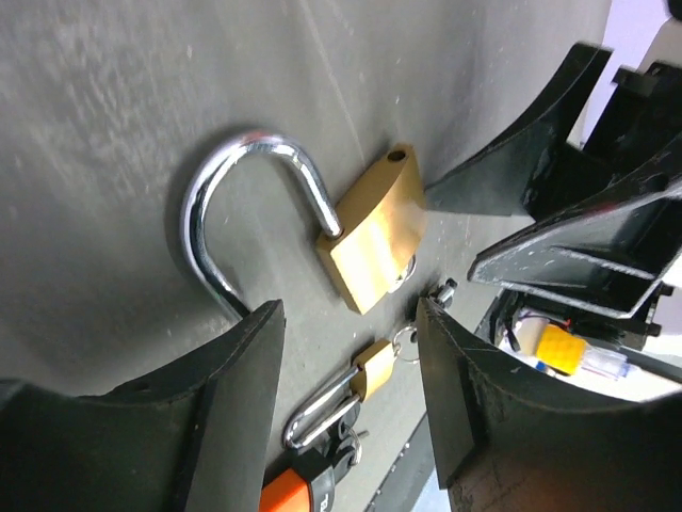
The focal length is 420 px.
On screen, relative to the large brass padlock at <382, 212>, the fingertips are lower.
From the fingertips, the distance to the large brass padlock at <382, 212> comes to 5.1 centimetres.
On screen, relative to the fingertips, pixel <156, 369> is lower.
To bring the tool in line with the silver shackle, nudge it left.
